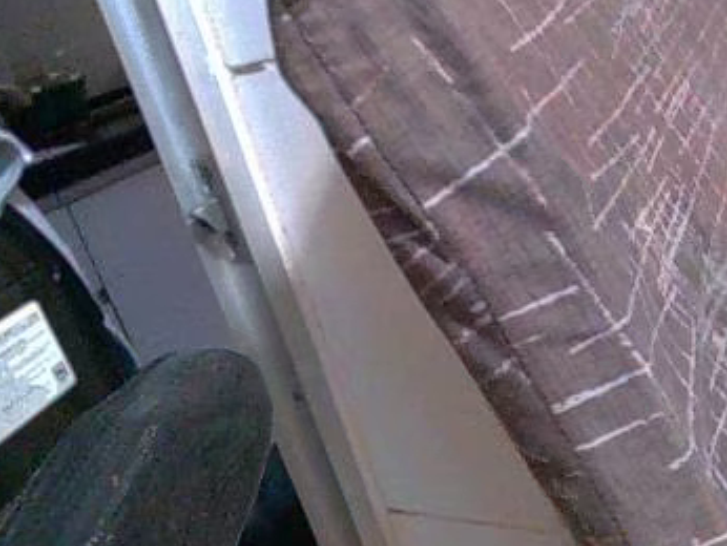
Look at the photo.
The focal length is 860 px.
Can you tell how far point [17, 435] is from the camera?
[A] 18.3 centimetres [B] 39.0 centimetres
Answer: B
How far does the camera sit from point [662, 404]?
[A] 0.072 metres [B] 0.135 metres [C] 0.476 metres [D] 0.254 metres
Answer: D
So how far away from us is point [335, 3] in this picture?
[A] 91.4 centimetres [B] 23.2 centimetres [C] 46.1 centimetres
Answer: B
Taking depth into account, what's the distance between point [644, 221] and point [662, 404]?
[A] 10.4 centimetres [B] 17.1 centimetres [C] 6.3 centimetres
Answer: C
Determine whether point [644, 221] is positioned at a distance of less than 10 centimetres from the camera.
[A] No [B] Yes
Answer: A
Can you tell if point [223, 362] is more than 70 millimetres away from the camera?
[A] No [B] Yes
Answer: B
